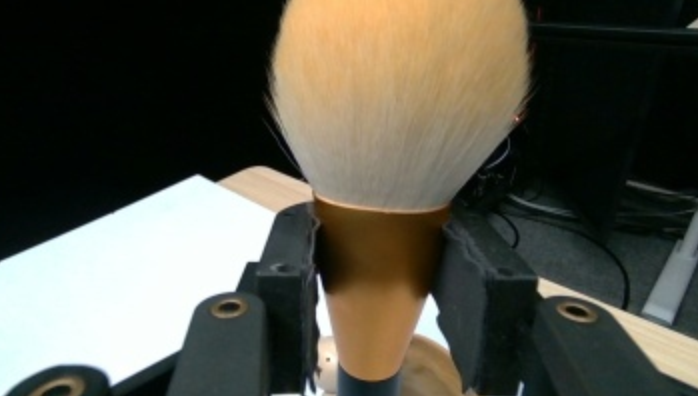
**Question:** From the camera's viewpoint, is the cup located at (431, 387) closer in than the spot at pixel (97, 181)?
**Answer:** Yep.

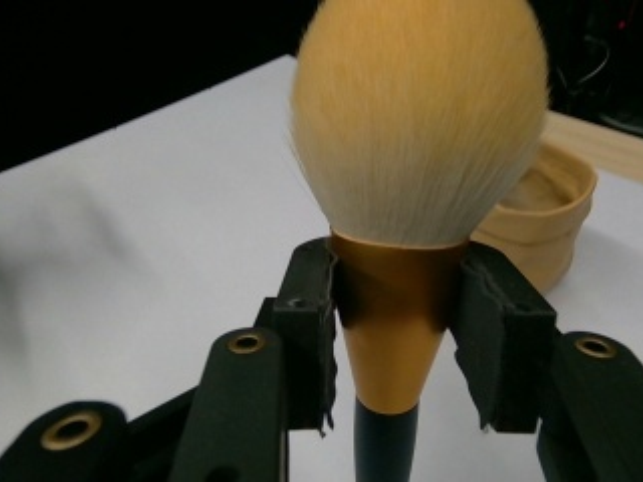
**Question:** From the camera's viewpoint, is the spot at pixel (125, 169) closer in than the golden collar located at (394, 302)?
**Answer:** Nope.

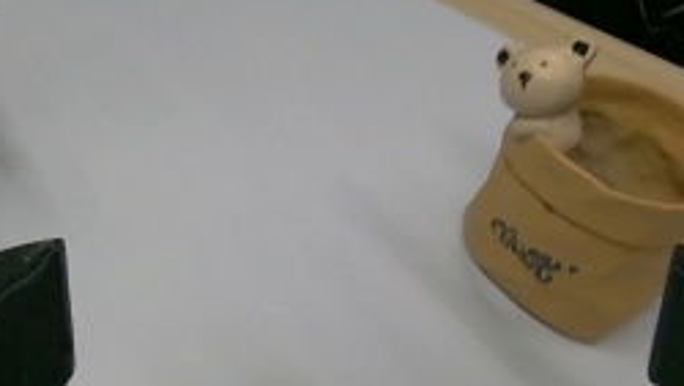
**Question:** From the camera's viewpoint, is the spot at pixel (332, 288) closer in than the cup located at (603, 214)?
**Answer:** Nope.

